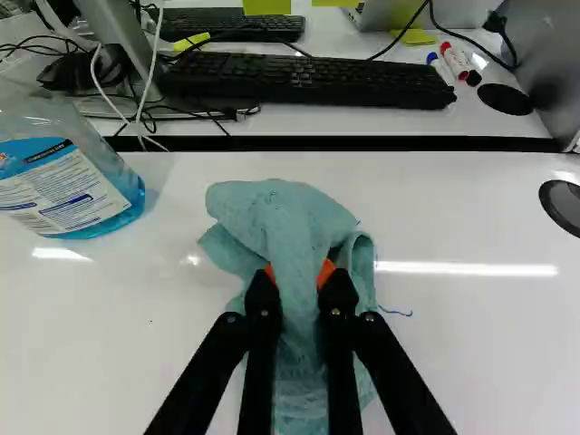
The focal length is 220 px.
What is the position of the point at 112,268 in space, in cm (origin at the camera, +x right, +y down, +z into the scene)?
(-19.1, 4.4, 22.0)

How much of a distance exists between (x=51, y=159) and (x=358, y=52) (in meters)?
0.516

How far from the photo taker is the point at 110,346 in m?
0.185

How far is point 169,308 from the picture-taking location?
20.1 cm

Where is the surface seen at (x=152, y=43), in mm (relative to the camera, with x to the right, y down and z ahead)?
(-262, -328, 379)

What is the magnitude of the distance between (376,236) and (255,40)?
0.498m

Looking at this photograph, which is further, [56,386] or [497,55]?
[497,55]

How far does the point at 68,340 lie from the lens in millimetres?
187

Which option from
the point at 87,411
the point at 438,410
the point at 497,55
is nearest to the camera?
the point at 438,410

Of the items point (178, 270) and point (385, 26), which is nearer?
point (178, 270)

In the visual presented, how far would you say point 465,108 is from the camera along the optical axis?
34.3 centimetres

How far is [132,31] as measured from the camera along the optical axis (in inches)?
10.60

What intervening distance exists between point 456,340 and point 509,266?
0.104 metres

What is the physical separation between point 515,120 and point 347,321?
436 millimetres

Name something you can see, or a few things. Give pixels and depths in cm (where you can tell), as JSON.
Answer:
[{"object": "blue thread", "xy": [395, 312]}, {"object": "bunched green towel", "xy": [291, 217], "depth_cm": 12.7}]

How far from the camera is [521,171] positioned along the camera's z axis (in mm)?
283

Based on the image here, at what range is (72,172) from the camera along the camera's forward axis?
17.8cm

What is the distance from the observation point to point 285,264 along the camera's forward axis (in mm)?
119
